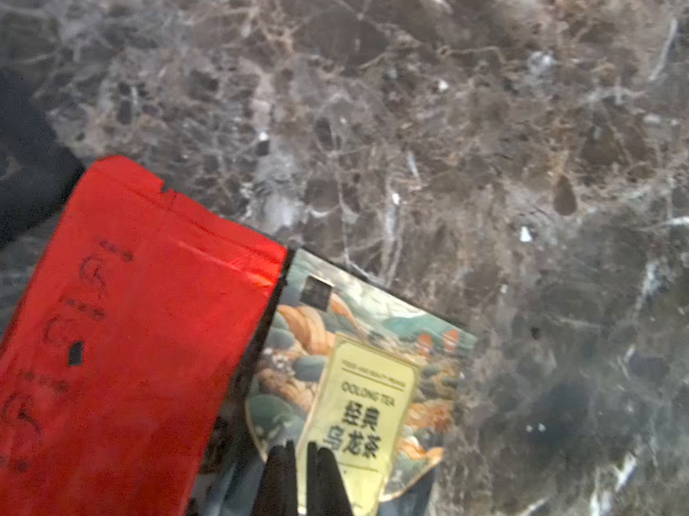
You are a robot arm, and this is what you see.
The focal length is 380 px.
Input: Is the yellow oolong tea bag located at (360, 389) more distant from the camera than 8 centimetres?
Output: Yes.
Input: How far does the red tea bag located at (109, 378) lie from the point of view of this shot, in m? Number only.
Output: 0.079
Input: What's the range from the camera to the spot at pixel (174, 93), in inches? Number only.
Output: 3.8
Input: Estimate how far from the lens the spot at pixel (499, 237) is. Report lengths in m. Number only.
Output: 0.158
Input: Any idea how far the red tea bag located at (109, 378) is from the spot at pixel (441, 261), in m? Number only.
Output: 0.111
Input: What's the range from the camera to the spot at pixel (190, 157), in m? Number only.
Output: 0.100
